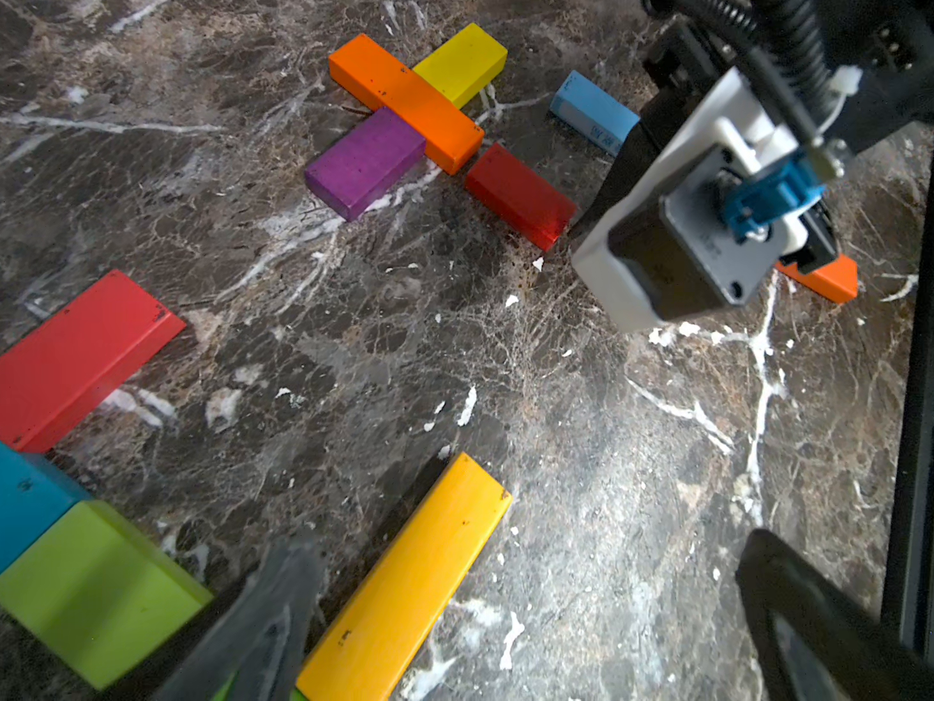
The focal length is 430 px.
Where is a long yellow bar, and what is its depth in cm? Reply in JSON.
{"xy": [401, 577], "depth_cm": 16.3}
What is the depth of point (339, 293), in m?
0.209
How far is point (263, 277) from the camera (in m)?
0.201
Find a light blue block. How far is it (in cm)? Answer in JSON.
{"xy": [593, 111], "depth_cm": 28.1}
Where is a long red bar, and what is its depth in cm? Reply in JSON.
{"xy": [66, 360], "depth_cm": 15.7}
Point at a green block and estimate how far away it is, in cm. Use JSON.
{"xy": [95, 587], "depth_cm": 13.9}
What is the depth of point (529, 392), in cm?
21.9
